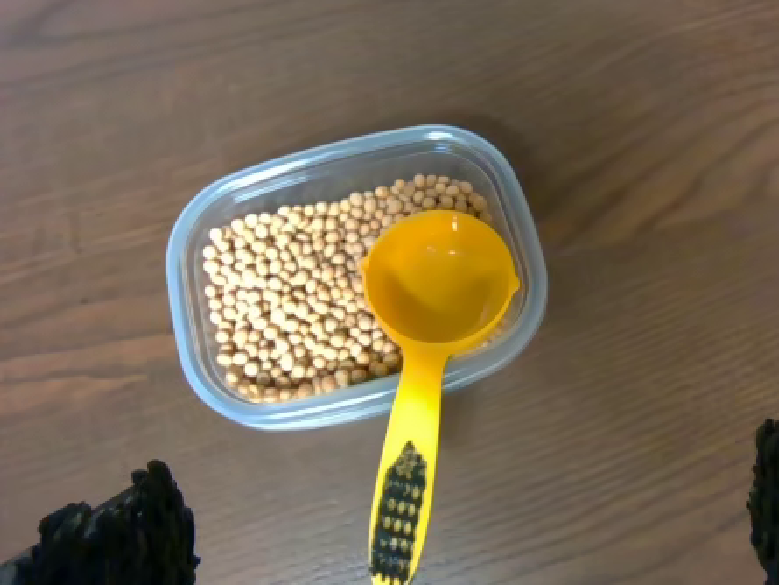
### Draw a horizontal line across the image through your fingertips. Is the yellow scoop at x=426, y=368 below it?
No.

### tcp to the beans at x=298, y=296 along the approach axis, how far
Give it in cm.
Roughly 17.5 centimeters.

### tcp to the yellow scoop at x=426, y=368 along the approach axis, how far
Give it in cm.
Roughly 12.7 centimeters.

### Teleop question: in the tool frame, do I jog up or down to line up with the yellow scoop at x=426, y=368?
Go down.

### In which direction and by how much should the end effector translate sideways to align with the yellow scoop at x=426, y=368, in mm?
10 millimeters to the left, approximately.

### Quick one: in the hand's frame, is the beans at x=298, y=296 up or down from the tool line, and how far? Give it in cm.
It's 3.9 centimeters down in the gripper's frame.

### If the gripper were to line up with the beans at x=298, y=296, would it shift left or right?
Left!

